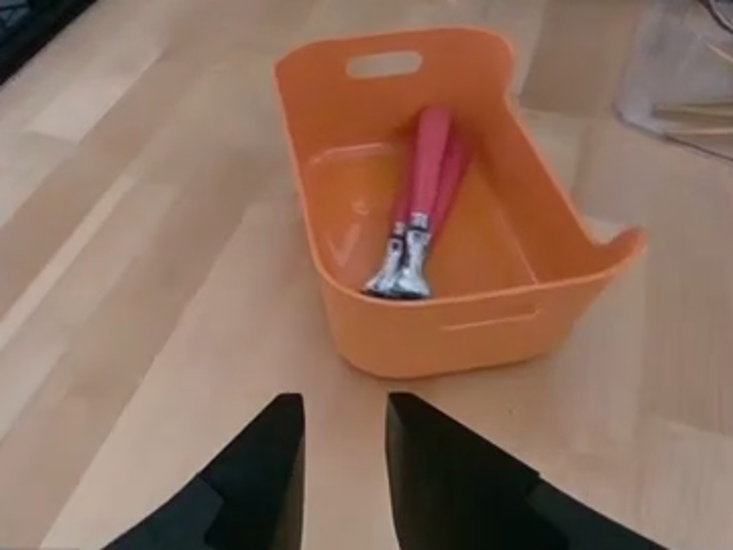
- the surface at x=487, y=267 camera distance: 38.8 cm.
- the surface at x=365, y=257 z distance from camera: 38.9 cm.
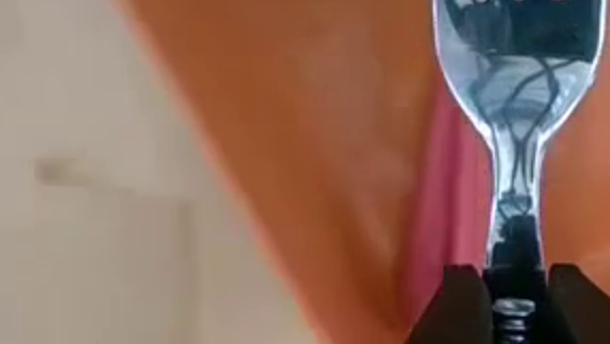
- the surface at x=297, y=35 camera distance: 20.6 cm.
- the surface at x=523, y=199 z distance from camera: 10.0 cm.
